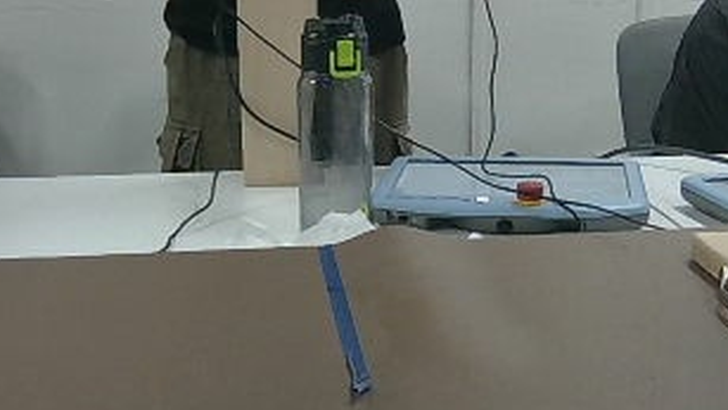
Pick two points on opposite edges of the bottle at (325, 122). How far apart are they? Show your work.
Actual size ≈ 6.4 cm
Edge pixels: (299, 122), (371, 122)
Size in pixels = 371 − 299 = 72 px
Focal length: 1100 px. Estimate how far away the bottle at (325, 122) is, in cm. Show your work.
Depth = focal length × actual size ÷ size in pixels = 1100 × 6.4 ÷ 72 = 97.8 cm
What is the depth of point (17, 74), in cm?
255.5
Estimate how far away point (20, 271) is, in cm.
70.5
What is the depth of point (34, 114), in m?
2.582
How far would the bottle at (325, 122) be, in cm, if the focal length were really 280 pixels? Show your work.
Depth = focal length × actual size ÷ size in pixels = 280 × 6.4 ÷ 72 = 24.9 cm
